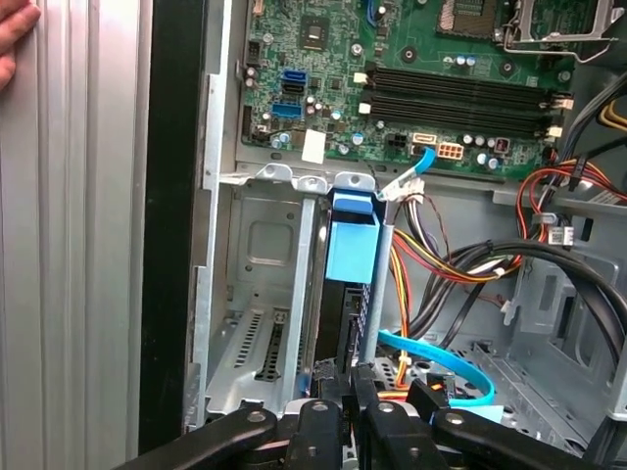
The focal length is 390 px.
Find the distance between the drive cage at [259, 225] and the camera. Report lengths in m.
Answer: Estimated at 0.332 metres.
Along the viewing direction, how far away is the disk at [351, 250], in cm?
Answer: Depth: 17.4 centimetres.
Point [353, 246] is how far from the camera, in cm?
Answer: It's 17.4 centimetres away.
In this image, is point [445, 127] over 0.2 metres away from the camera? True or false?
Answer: True.
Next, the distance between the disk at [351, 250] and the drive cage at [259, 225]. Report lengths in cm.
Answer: That's roughly 17.1 centimetres.
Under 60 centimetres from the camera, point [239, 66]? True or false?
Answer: True.
